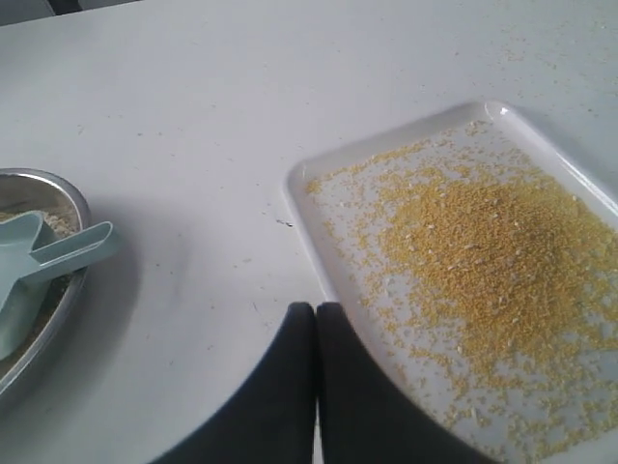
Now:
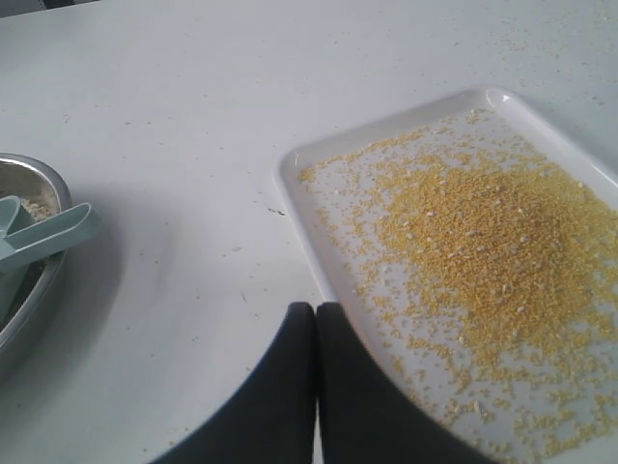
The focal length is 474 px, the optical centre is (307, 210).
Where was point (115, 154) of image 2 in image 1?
[128, 165]
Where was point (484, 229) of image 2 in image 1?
[482, 242]
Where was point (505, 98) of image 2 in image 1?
[503, 110]
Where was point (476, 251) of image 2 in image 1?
[474, 264]
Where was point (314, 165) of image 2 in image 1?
[320, 177]
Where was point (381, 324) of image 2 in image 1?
[385, 334]
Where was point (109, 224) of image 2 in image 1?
[125, 235]
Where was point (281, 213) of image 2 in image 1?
[289, 224]
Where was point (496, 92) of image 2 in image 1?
[495, 105]
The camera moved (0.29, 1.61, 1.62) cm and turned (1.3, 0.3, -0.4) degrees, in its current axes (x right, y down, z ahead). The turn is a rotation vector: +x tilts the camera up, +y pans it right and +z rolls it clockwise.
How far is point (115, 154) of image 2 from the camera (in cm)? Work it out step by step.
Match in image 1: (128, 165)
Lens distortion: small
Without the rotation = (128, 165) rotated by (-1.3, -0.3, 0.4) degrees = (126, 174)
Parallax in y = 174 − 154 = 20 px
Pixels from centre = 174 − 210 = -36 px
Depth = (focal length × move down − pixels from centre × move ahead) ÷ parallax = (474 × 1.61 − (-36) × 1.62) ÷ 20 = (763.14 − (-58.32)) ÷ 20 = 821.46 ÷ 20 = 41.1 cm
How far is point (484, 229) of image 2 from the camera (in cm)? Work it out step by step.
Match in image 1: (482, 242)
Lens distortion: small
Without the rotation = (482, 242) rotated by (-1.3, -0.3, 0.4) degrees = (479, 254)
Parallax in y = 254 − 229 = 25 px
Pixels from centre = 254 − 210 = 44 px
Depth = (focal length × move down − pixels from centre × move ahead) ÷ parallax = (474 × 1.61 − 44 × 1.62) ÷ 25 = (763.14 − 71.28) ÷ 25 = 691.86 ÷ 25 = 27.7 cm
